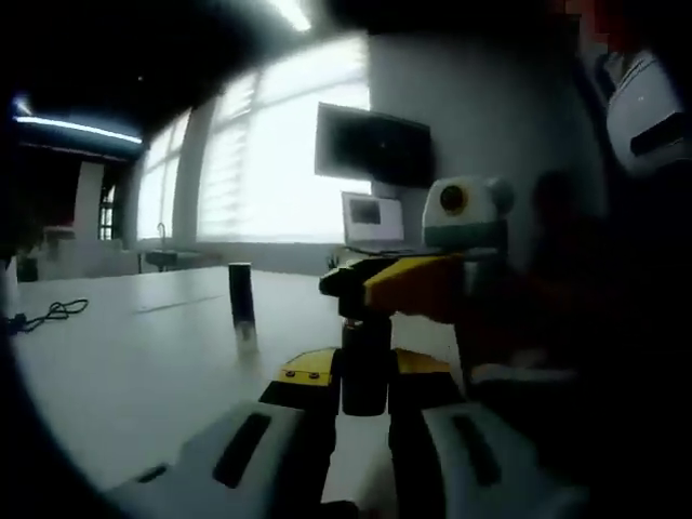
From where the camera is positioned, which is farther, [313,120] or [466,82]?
[313,120]

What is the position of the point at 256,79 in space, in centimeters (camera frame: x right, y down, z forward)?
(-93.9, -166.3, 163.3)

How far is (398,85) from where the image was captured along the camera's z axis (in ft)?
3.905

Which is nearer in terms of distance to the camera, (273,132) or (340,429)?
(340,429)

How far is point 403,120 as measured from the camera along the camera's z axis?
1017 millimetres

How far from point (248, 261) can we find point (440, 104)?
1723mm

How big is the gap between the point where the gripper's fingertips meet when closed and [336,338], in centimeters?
24.4

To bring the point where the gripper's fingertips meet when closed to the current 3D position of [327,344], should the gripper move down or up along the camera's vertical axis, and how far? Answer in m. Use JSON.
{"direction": "down", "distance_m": 0.092}

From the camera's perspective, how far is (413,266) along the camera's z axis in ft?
0.341

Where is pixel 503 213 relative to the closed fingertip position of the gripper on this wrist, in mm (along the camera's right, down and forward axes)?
(141, -84, 53)

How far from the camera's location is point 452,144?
3.553 ft

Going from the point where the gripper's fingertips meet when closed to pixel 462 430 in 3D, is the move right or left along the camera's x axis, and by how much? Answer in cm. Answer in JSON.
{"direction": "right", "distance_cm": 3.4}

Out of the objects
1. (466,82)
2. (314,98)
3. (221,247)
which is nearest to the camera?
(466,82)

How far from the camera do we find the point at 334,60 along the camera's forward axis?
136.9 centimetres

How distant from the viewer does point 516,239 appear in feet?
3.159

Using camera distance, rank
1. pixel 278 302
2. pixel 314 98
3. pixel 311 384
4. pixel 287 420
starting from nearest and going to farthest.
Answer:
pixel 287 420 → pixel 311 384 → pixel 278 302 → pixel 314 98

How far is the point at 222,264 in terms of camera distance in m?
1.747

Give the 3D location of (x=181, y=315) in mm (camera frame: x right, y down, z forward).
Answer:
(-356, 135, 362)

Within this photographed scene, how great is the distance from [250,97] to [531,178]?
230.9cm

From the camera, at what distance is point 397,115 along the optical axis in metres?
1.206

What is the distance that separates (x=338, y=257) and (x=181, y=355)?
2.638 feet

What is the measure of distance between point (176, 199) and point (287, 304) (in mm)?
2466

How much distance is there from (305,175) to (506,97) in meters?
1.420

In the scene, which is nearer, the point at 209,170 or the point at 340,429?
the point at 340,429

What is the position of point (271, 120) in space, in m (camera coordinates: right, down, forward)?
(-0.653, -1.042, 1.556)

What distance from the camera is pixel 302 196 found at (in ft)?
4.782

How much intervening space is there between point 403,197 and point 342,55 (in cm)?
132.6
